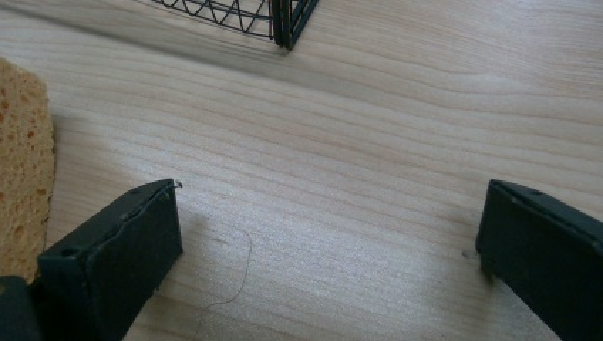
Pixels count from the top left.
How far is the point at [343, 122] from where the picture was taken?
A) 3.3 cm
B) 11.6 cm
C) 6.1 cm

B

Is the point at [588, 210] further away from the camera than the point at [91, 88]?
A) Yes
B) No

B

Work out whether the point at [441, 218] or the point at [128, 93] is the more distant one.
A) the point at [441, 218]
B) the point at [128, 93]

B

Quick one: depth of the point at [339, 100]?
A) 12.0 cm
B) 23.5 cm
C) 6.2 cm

A

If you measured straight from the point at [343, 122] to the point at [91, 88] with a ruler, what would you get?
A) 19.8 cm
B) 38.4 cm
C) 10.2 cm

C

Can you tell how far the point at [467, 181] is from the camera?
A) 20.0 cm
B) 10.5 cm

B

